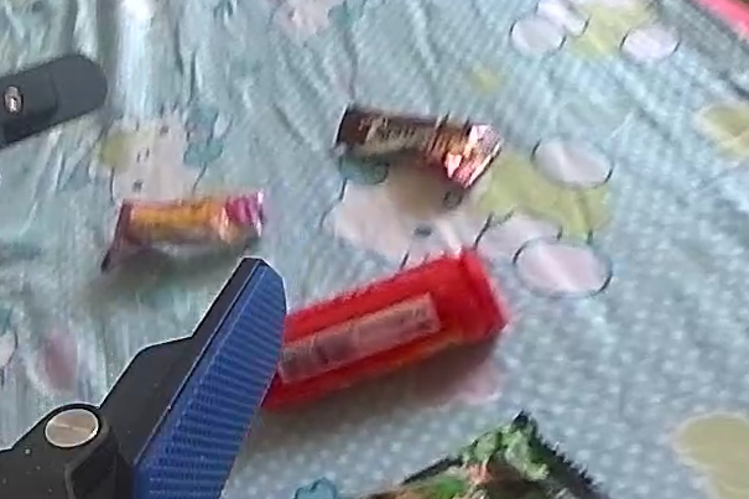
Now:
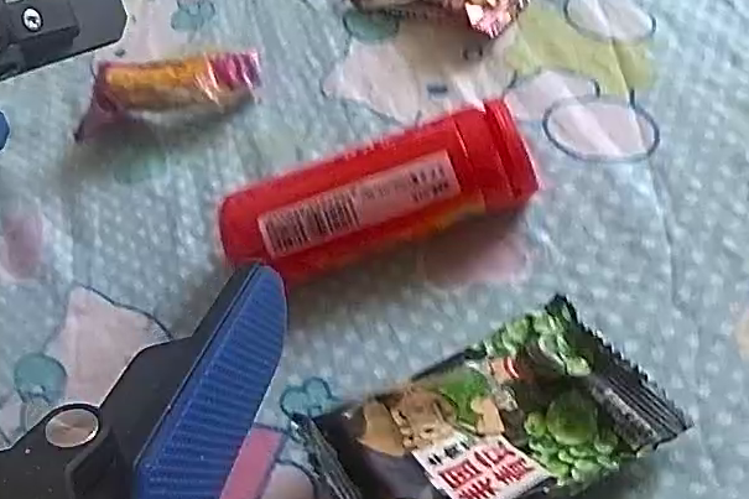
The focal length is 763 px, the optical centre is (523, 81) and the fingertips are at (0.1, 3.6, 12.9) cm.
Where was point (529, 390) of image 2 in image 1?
[498, 491]
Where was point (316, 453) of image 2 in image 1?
out of view
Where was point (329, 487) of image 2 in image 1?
out of view
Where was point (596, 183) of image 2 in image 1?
[556, 316]
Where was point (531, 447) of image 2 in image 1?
out of view
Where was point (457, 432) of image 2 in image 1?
out of view
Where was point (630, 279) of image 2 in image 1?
[584, 398]
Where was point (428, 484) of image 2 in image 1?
out of view
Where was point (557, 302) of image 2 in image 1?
[522, 419]
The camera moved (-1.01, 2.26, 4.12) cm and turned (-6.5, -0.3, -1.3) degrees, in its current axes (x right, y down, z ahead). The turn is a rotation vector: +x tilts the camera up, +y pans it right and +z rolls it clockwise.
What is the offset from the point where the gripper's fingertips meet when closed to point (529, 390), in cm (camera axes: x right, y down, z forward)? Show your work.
Match in image 1: (498, 491)
Lens distortion: too large to triangulate
Estimated depth ≈ 17.1 cm
Right of the camera ≈ 0.2 cm
Down from the camera ≈ 7.4 cm
From the fingertips = (right, down, depth) - fingertips = (0.2, 7.4, 17.1) - (0.1, 3.6, 12.9) = (0.1, 3.8, 4.2) cm
If I closed now, would that point be between the fingertips? no
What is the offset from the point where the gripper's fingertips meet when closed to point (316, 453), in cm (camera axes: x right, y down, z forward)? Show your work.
Match in image 1: out of view, so can't triangulate
Estimated depth ≈ 15.8 cm
Right of the camera ≈ -4.8 cm
Down from the camera ≈ 8.7 cm
From the fingertips = (right, down, depth) - fingertips = (-4.8, 8.7, 15.8) - (0.1, 3.6, 12.9) = (-4.9, 5.1, 2.9) cm
If I closed now, would that point be between the fingertips? no
